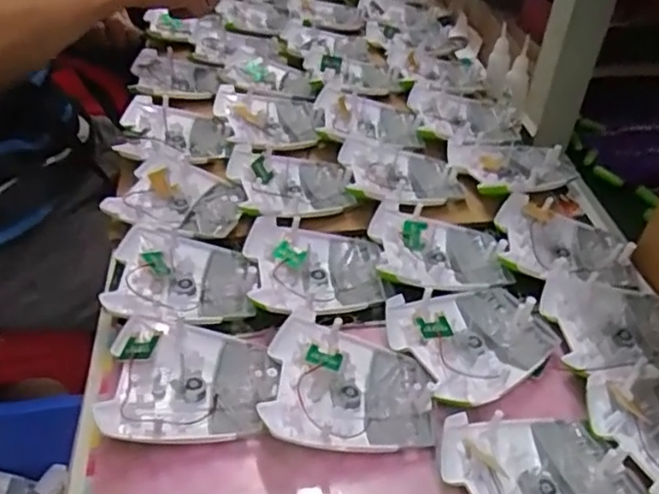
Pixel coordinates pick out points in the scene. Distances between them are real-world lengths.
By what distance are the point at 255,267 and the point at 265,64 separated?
1.118ft

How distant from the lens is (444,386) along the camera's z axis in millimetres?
425

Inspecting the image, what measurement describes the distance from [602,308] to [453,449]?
0.178 m

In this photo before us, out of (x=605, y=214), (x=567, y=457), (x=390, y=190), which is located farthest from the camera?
(x=605, y=214)

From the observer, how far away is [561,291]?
1.600 feet

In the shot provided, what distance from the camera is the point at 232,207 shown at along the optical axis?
543 millimetres

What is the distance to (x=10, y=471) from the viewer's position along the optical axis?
81.8cm

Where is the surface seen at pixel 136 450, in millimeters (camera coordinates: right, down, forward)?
(-118, 125, 397)

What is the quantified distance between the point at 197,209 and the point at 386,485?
0.277 metres

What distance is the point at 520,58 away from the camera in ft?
2.300

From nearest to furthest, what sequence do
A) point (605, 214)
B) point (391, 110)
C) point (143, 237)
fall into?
point (143, 237)
point (605, 214)
point (391, 110)

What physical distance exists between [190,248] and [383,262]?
0.155m

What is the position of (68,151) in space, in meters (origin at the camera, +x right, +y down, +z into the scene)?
(-0.312, -0.114, 0.783)

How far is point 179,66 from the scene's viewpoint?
75.2 centimetres

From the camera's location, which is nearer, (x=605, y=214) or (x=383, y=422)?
(x=383, y=422)

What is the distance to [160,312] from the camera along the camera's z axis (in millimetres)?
446

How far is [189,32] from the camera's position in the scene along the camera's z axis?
830 mm

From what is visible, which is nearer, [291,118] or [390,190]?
[390,190]

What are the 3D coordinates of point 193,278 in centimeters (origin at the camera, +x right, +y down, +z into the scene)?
(-10.6, 2.4, 50.6)

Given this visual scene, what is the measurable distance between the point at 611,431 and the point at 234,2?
0.724 metres

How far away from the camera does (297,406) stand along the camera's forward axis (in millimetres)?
401

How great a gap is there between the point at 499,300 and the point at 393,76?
0.350m

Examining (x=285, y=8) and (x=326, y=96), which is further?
(x=285, y=8)
